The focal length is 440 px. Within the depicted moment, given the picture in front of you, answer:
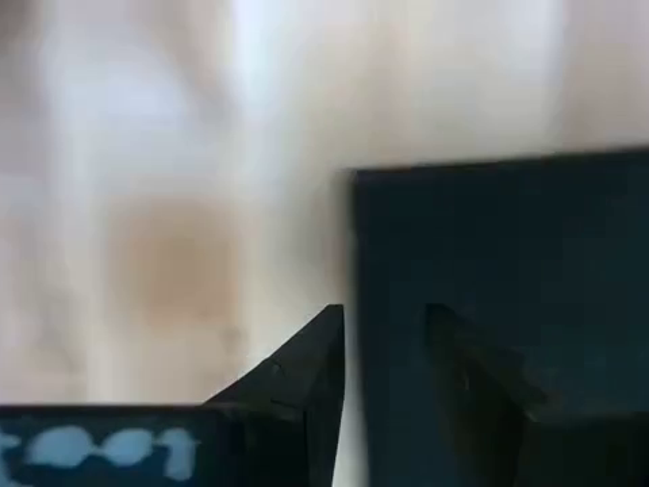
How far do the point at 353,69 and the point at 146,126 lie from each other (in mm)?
60

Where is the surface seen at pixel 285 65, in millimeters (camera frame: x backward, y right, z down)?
(-123, -11, -50)

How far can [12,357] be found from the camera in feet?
0.445

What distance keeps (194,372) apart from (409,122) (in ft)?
0.337

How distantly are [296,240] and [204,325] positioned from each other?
39mm

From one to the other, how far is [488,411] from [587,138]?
0.106m

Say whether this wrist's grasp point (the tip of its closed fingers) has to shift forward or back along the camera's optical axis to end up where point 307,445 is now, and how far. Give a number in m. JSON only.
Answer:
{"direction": "back", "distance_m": 0.054}

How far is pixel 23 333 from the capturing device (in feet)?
0.440

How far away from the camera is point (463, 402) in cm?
7.8

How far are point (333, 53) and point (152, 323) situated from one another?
9.7 cm

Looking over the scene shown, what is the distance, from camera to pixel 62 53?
118 mm

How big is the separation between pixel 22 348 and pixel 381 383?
11.1cm

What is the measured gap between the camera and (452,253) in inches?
5.40

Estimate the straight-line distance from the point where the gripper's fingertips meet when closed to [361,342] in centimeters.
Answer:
3.6

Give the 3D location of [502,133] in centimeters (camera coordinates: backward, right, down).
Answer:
(-13.2, 5.5, -3.4)

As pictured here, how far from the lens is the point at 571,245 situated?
0.138 metres

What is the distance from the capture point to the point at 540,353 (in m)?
0.144

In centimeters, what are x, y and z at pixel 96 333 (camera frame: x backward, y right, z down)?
(-13.6, -6.9, 2.7)

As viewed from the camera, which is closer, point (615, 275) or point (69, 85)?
point (69, 85)

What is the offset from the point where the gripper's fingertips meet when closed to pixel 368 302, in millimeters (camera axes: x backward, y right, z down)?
(-31, -2, -1)

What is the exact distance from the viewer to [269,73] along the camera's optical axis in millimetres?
123

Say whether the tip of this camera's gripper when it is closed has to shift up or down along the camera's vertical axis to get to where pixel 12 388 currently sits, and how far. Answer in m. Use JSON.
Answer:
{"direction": "down", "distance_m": 0.024}

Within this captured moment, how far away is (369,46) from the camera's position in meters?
0.123
